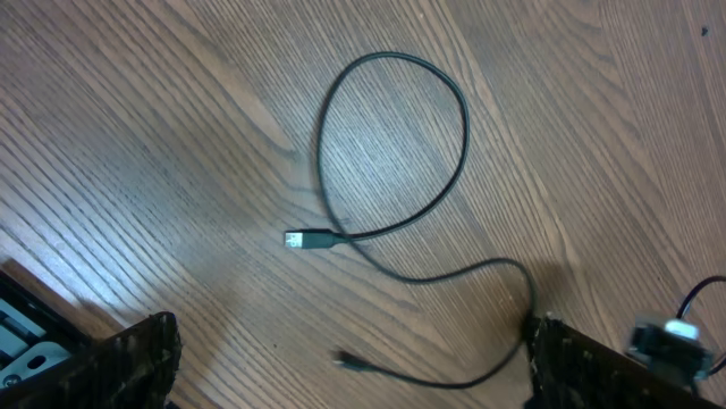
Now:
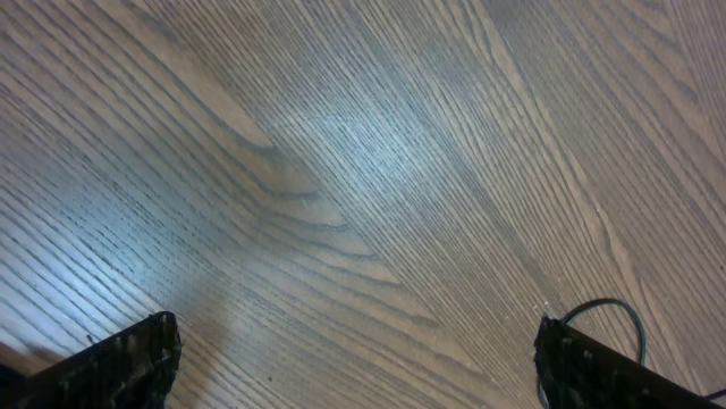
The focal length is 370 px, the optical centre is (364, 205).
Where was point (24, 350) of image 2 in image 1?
[76, 304]
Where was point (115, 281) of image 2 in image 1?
[156, 251]
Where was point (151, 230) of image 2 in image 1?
[190, 210]
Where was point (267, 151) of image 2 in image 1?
[290, 153]
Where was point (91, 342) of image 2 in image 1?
[130, 301]
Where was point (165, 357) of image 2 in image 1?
on the gripper
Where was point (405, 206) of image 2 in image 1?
[398, 206]
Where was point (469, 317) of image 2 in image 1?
[445, 305]
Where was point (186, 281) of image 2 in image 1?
[214, 255]
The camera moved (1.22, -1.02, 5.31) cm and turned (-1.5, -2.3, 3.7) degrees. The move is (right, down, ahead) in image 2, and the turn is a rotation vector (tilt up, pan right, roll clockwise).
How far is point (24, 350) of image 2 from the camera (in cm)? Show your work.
In image 1: (76, 304)
Lens distortion: small
Without the rotation = (76, 304) rotated by (1.5, 2.3, -3.7) degrees = (107, 308)
Disparity in x = 107 - 24 = 83 px
Pixels from centre = 107 - 364 = -257 px
Depth = (focal length * move right - pixels from centre * move ahead) / disparity = (370 * 1.22 - (-257) * 5.31) / 83 = (451.4 - (-1364.67)) / 83 = 1816.07 / 83 = 21.9 cm
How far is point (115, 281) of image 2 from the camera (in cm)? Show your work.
In image 1: (156, 251)
Lens distortion: small
Without the rotation = (156, 251) rotated by (1.5, 2.3, -3.7) degrees = (179, 253)
Disparity in x = 179 - 115 = 64 px
Pixels from centre = 179 - 364 = -185 px
Depth = (focal length * move right - pixels from centre * move ahead) / disparity = (370 * 1.22 - (-185) * 5.31) / 64 = (451.4 - (-982.35)) / 64 = 1433.75 / 64 = 22.4 cm
